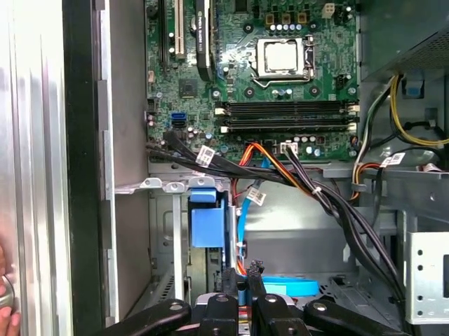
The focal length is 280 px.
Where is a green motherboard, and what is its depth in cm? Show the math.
Location: (276, 85)
Endpoints: (147, 80), (356, 80)
Size in pixels = 356 - 147 = 209 px
True size ≈ 24.2 cm
Depth = focal length * true size / size in pixels = 280 * 24.2 / 209 = 32.4 cm
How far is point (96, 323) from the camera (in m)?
0.172
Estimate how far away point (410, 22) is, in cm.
23.5
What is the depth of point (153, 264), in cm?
34.0
